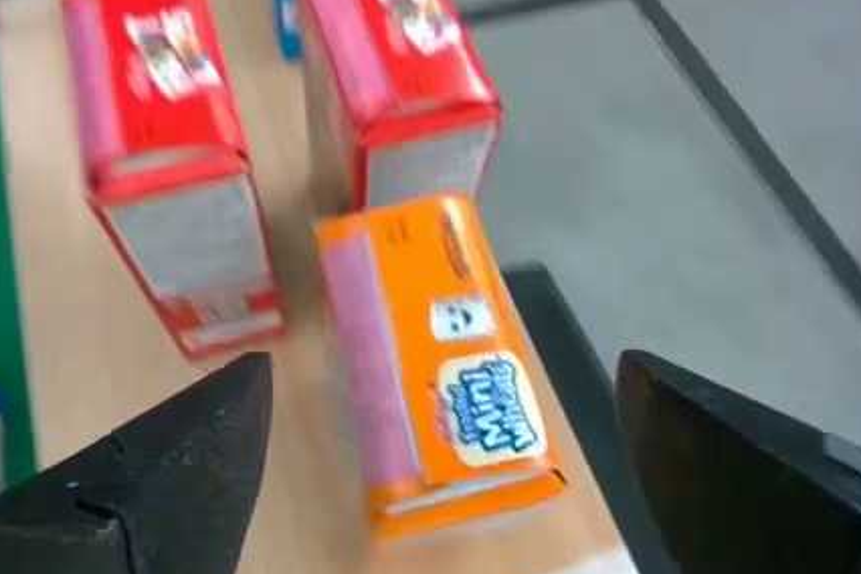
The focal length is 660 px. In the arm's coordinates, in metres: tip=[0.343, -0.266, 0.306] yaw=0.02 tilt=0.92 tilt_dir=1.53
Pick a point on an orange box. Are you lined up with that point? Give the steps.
Orange box: pixel (439, 370)
Where the gripper would land if lowered vertically: (441, 431)
Offset right in the image ≈ 0.000 m
Offset up in the image ≈ 0.013 m
Image right, in the arm's axes = (cos(yaw), sin(yaw)) = (cos(0.02), sin(0.02)) = (1.000, 0.020)
Image up, in the arm's axes = (-sin(yaw), cos(yaw)) = (-0.020, 1.000)
Move = offset right * image right + offset up * image up = 0.000 * (1.000, 0.020) + 0.013 * (-0.020, 1.000) = (0.000, 0.013) m
New position = tip + move = (0.343, -0.266) + (0.000, 0.013) = (0.343, -0.253) m
Distance to move = sqrt(0.000^2 + 0.013^2) = 0.013 m
Lined up (within 0.02 m)? 0.013 < 0.02, so yes
